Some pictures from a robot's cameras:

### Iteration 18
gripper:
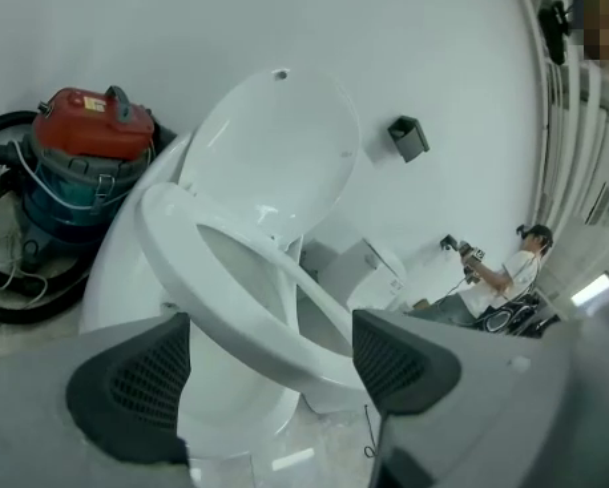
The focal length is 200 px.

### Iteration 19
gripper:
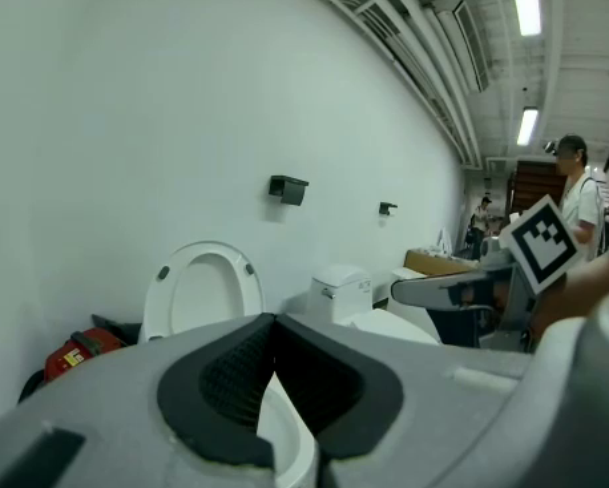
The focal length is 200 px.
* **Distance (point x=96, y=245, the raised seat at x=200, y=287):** 502 millimetres
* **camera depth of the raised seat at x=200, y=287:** 553 millimetres
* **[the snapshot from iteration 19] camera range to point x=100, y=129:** 441 millimetres
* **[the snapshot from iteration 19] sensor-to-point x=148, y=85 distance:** 500 millimetres
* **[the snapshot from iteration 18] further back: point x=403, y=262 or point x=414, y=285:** point x=414, y=285
